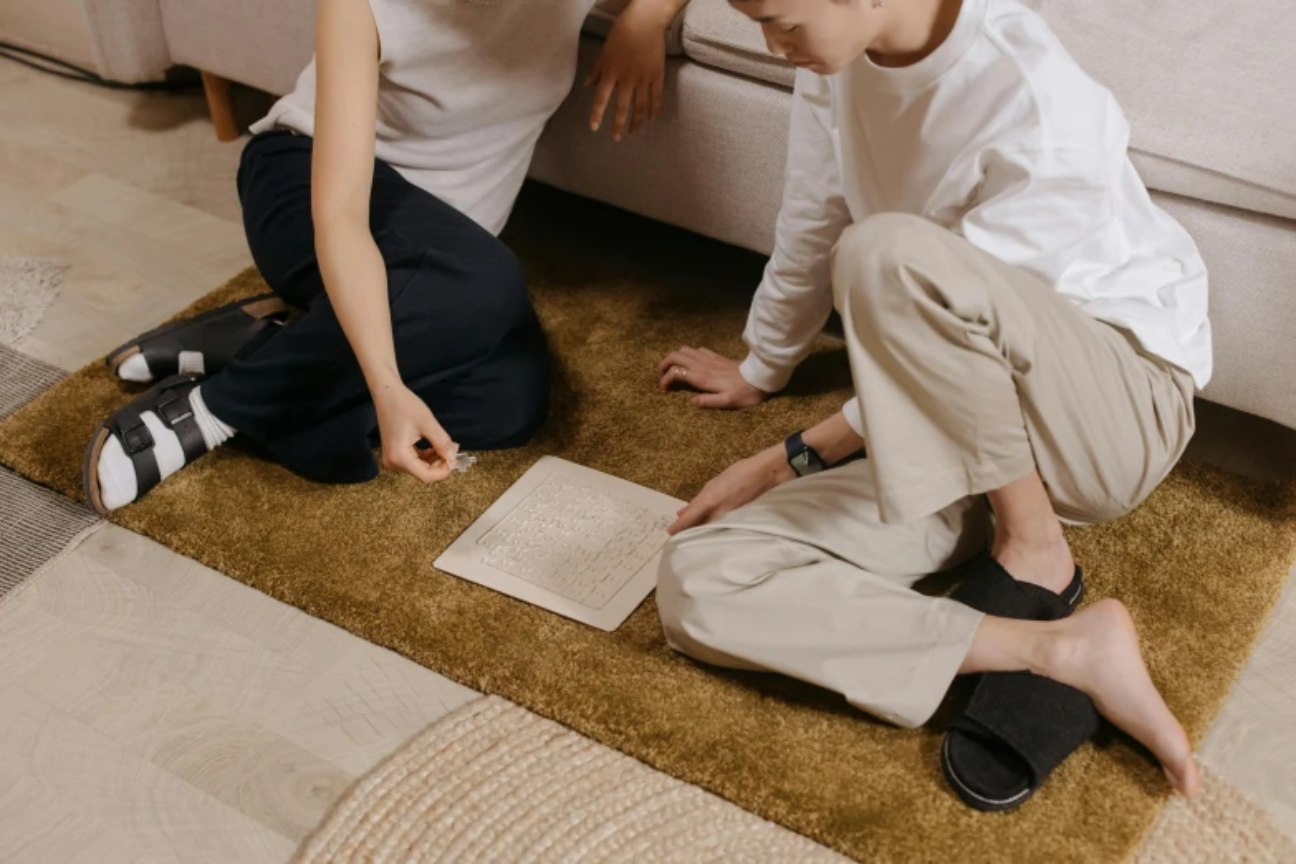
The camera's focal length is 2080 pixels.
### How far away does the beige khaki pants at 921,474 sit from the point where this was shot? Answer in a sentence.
The beige khaki pants at 921,474 sit 2.10 meters from the camera.

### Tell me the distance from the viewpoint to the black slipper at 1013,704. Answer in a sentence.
The black slipper at 1013,704 appears at a camera distance of 2.13 meters.

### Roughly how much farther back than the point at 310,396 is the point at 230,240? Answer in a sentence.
The depth of the point at 230,240 minus the depth of the point at 310,396 comes out to 0.53 meters.

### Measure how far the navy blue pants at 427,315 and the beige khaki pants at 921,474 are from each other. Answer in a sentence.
The Euclidean distance from the navy blue pants at 427,315 to the beige khaki pants at 921,474 measures 0.71 meters.

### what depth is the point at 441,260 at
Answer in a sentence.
The point at 441,260 has a depth from the camera of 2.53 meters.

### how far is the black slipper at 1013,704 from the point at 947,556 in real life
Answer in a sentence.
Going straight from the point at 947,556 to the black slipper at 1013,704 covers 0.24 meters.

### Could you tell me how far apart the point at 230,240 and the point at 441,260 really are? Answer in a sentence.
The point at 441,260 lies at a distance from the point at 230,240 of about 0.64 meters.

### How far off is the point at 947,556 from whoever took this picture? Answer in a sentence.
The camera sees the point at 947,556 at a depth of 2.32 meters.

